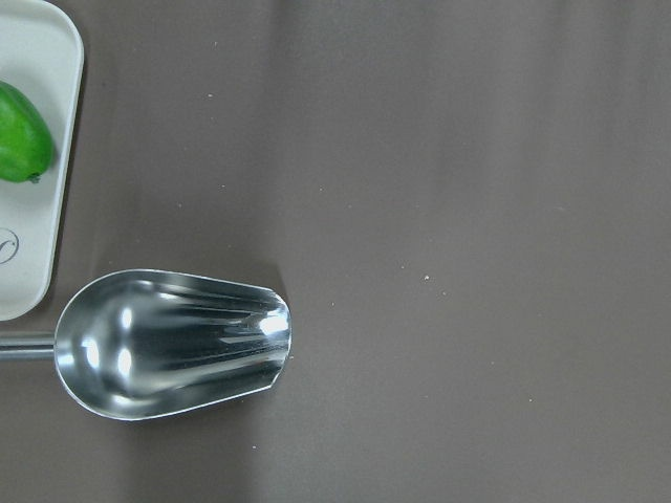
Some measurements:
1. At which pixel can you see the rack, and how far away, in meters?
rack not visible
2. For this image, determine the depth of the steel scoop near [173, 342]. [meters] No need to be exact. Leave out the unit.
0.33
